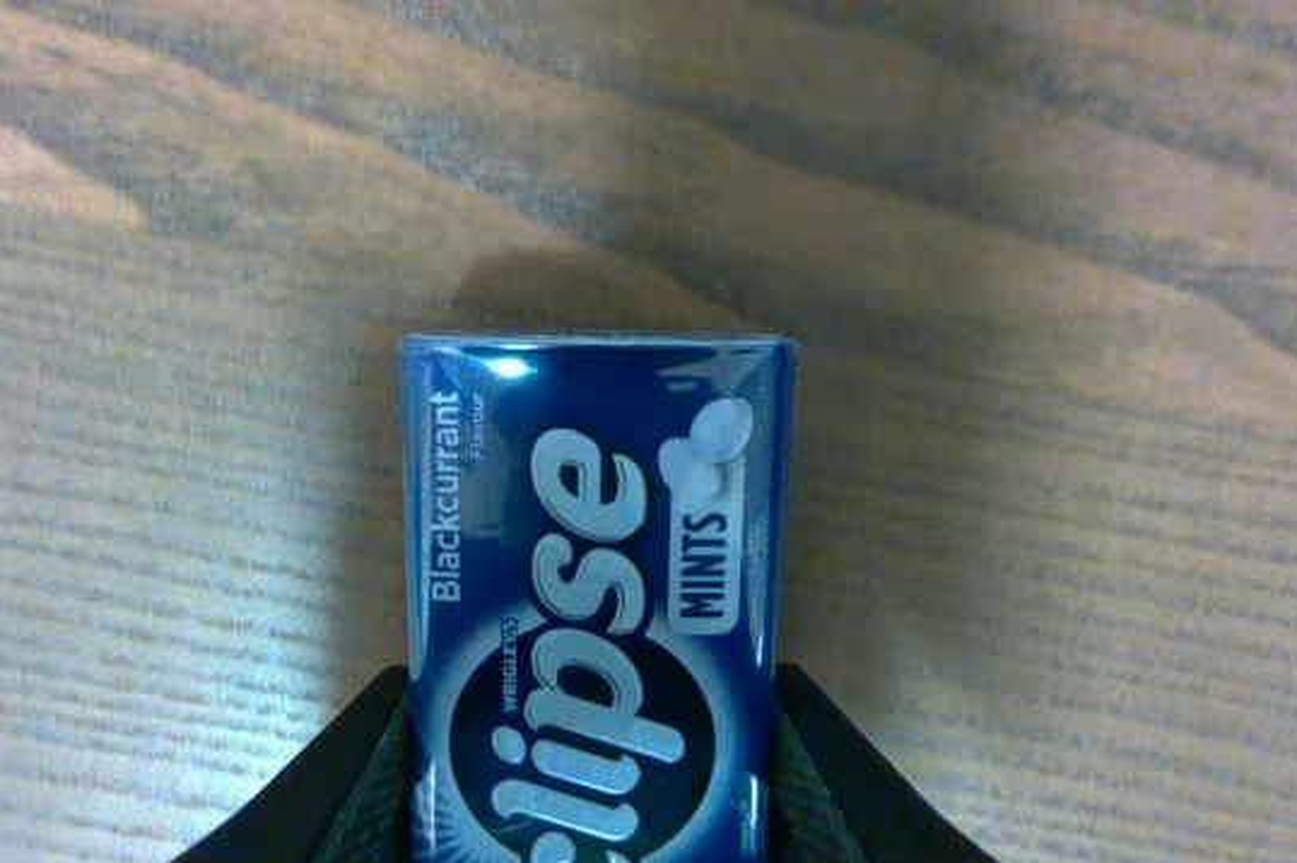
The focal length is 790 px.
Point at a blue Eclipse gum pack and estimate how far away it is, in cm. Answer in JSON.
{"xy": [601, 444], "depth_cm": 7.3}
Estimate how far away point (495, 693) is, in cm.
7.6
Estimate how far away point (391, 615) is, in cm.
10.1
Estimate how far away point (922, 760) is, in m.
0.101
